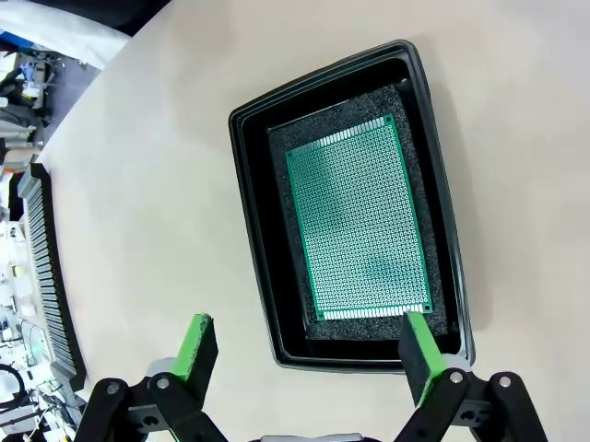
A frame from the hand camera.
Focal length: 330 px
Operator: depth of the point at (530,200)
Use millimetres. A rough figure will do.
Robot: 156 mm.
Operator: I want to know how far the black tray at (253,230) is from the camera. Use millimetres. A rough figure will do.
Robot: 227 mm.
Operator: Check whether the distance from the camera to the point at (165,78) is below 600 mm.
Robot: Yes.
